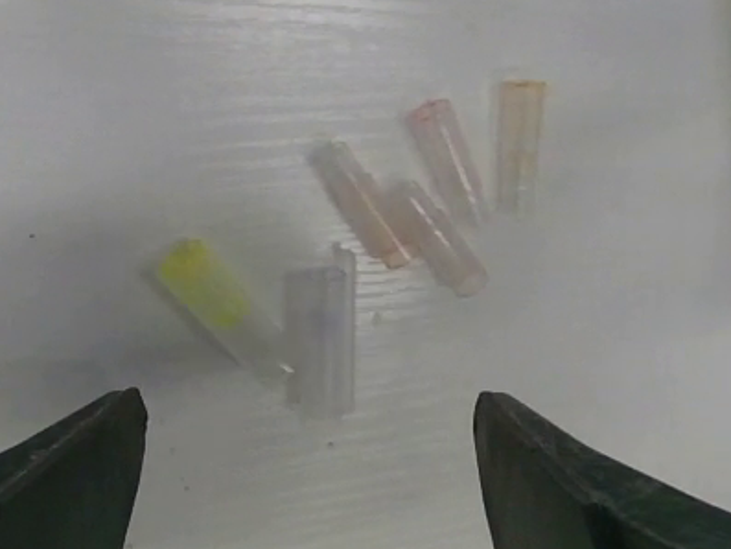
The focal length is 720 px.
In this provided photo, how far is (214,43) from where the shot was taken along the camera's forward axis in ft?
0.497

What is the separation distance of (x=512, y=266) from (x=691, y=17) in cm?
8.1

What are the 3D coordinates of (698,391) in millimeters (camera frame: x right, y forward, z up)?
(112, 244, -40)

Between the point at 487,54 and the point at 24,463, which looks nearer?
the point at 24,463

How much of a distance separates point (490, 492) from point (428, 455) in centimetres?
6.8

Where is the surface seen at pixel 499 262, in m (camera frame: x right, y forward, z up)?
(0.036, 0.196, 0.003)

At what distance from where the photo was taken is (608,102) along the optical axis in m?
0.196

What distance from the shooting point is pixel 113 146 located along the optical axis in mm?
149

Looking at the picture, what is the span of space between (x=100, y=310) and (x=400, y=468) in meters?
0.095

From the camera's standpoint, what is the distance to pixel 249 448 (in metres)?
0.181

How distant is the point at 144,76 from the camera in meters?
0.148

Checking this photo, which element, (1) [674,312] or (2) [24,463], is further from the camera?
(1) [674,312]

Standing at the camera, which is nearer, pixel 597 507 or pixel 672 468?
pixel 597 507

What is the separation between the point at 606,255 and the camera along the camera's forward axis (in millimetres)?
211

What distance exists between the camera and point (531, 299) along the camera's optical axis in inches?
8.03

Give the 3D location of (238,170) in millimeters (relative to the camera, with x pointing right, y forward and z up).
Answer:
(-28, 161, 23)

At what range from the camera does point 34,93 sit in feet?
0.460

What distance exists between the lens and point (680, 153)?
0.211m

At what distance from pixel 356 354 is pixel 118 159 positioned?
7.6 cm

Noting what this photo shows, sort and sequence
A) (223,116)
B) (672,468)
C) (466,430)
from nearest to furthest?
(223,116)
(466,430)
(672,468)

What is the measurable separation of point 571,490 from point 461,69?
0.114 metres

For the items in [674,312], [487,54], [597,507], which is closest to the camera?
[597,507]

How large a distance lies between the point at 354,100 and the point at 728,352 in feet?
0.526
